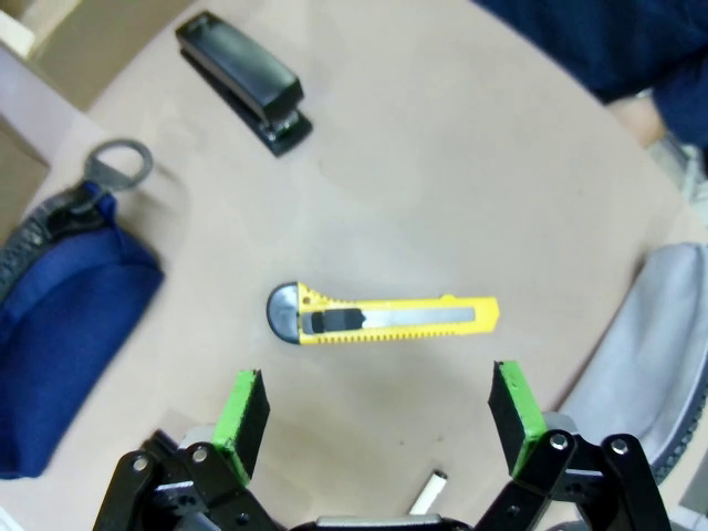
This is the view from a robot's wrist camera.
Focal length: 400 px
How much farther than pixel x=135, y=361 is pixel x=455, y=24 from the camera? Report lengths in inches. Reply in plain English. The distance from the camera to pixel x=455, y=24 minus the distance to pixel x=135, y=361 comes out to 2.1 inches.
How much distance separates the camera from the utility knife at pixel x=382, y=316? Report lengths in inches. Reply in plain English. The utility knife at pixel x=382, y=316 is at a depth of 9.8 inches.
How much more distant from the viewpoint is pixel x=383, y=66 than pixel x=107, y=248? Report lengths in inches. Reply in plain English. Pixel x=383, y=66 is more remote from the camera than pixel x=107, y=248 by 3.9 inches.
camera-to-pixel x=544, y=110 minus camera-to-pixel x=18, y=202? Report lengths in inches. Reply in plain English. The depth gap between pixel x=18, y=202 and the farther pixel x=544, y=110 is 2.8 inches.
Range to pixel x=326, y=355? Report lengths in inches. Reply in plain English. Relative to the camera, pixel x=326, y=355 sits at a depth of 9.7 inches.
